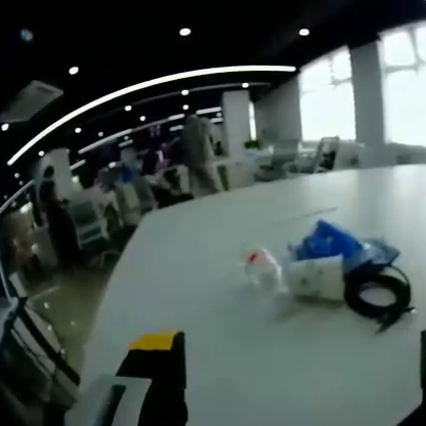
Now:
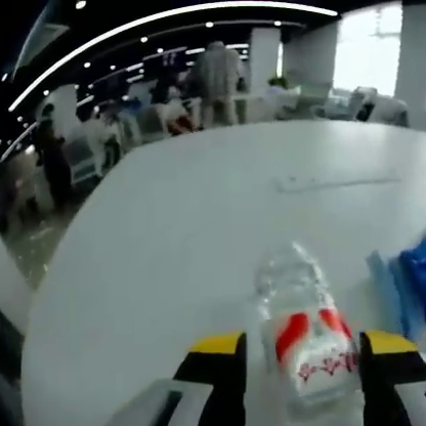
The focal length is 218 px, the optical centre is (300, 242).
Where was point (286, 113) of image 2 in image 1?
[264, 172]
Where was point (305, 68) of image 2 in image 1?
[275, 125]
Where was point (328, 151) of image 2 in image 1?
[285, 203]
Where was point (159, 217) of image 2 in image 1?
[189, 249]
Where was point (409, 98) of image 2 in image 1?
[367, 138]
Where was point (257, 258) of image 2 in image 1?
[243, 256]
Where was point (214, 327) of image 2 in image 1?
[225, 279]
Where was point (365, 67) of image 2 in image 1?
[327, 116]
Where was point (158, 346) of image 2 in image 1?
[200, 289]
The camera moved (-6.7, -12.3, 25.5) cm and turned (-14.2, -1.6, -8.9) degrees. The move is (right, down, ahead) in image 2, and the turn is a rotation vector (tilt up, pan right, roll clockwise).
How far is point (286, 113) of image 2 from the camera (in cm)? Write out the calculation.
Match in image 1: (264, 172)
Lens distortion: too large to triangulate
Depth by eye ≈ 251.9 cm
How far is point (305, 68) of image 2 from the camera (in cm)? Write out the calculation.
Match in image 1: (275, 125)
Lens distortion: too large to triangulate
Depth by eye ≈ 399.4 cm
